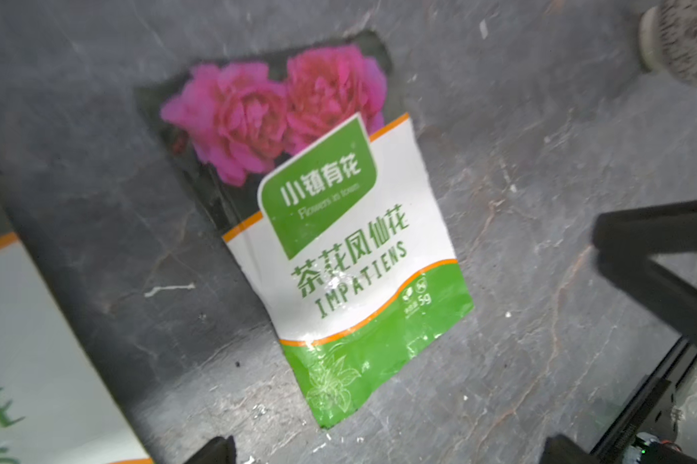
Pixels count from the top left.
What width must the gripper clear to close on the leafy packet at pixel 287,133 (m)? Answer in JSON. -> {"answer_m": 0.101}
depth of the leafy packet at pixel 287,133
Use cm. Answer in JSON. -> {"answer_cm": 13.6}
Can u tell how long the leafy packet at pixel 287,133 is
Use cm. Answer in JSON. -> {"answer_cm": 14.9}
